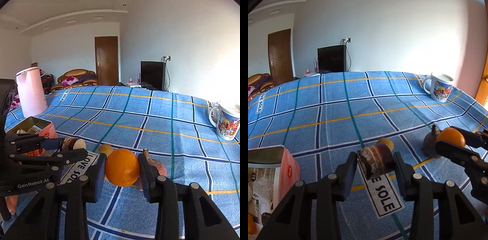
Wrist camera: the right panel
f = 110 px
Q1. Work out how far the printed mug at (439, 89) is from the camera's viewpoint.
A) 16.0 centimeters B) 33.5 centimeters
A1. B) 33.5 centimeters

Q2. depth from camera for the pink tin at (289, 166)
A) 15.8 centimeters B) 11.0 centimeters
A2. B) 11.0 centimeters

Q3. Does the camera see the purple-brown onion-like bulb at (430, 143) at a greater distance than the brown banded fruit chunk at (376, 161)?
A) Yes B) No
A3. A) Yes

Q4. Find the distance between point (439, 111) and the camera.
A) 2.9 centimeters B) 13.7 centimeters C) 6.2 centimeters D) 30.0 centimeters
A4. D) 30.0 centimeters

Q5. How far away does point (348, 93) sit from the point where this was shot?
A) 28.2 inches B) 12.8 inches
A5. B) 12.8 inches

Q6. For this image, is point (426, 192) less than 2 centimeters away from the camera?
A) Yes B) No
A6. B) No

